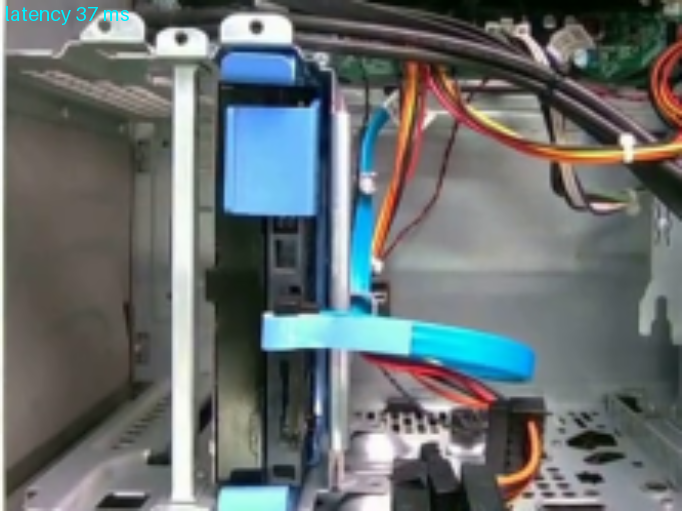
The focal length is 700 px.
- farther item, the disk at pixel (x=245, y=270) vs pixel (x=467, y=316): pixel (x=467, y=316)
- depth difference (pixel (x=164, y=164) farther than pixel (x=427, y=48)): 9 cm
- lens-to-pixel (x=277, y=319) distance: 16 cm
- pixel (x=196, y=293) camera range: 18 cm
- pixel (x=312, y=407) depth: 18 cm
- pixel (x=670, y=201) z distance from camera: 22 cm
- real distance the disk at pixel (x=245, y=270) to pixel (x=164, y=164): 17 cm
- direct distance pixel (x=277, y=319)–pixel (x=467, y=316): 18 cm
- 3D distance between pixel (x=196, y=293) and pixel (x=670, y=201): 15 cm
